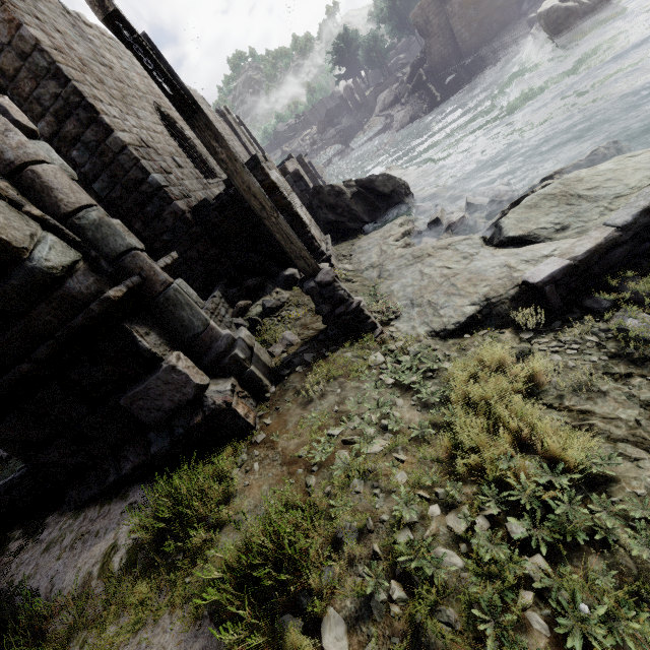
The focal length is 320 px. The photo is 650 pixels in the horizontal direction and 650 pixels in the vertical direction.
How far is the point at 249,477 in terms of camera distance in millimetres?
3701

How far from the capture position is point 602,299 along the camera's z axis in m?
4.18

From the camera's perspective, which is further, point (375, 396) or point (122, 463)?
point (122, 463)

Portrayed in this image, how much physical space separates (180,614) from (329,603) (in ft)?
4.39

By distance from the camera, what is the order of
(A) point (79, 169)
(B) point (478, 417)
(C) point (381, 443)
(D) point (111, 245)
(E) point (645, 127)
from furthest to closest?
(E) point (645, 127)
(A) point (79, 169)
(D) point (111, 245)
(C) point (381, 443)
(B) point (478, 417)

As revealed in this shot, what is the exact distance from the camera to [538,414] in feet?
10.7

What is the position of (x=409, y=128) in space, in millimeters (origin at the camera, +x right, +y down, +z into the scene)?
(8652, -20049, 33156)

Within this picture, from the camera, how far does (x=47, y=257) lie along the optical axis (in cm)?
330

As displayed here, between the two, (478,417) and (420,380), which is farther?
(420,380)

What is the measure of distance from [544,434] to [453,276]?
3299 millimetres

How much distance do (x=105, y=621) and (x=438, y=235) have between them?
387 inches

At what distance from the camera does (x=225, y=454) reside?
404 centimetres

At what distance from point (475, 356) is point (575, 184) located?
4628 mm

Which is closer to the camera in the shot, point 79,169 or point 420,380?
point 420,380

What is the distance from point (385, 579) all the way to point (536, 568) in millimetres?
1022

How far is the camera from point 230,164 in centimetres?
446

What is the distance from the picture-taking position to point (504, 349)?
3881 mm

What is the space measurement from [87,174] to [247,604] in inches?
358

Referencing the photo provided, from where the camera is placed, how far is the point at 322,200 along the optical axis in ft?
41.2

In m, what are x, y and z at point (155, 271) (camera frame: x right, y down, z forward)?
(-2.28, -0.72, 4.39)

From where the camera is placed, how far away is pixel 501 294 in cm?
477

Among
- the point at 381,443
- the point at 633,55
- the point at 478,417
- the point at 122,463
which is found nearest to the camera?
the point at 478,417

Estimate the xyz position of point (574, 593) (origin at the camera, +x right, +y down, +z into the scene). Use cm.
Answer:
(148, 159, 193)
